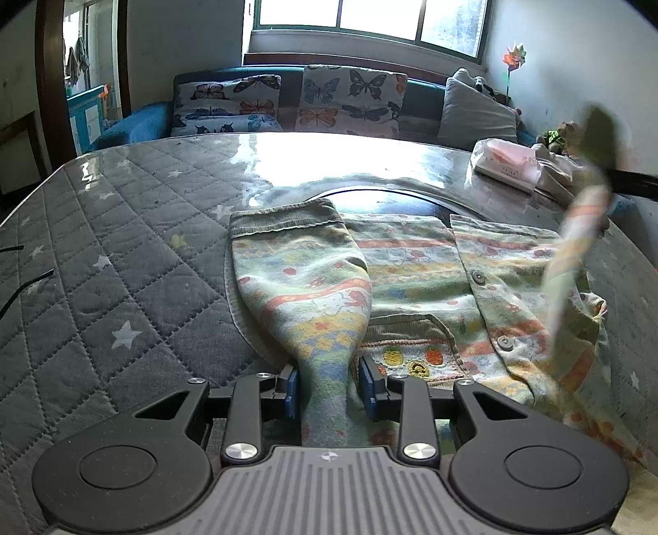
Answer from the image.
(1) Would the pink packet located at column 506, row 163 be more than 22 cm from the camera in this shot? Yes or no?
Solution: Yes
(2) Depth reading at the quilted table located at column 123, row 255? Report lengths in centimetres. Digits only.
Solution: 23.2
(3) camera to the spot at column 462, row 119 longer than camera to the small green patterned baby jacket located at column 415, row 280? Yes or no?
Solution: Yes
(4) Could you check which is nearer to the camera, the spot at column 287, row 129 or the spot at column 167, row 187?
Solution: spot at column 167, row 187
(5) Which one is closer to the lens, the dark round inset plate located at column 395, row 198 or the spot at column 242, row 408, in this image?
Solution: spot at column 242, row 408
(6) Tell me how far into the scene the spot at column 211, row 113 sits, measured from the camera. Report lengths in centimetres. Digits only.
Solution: 138.5
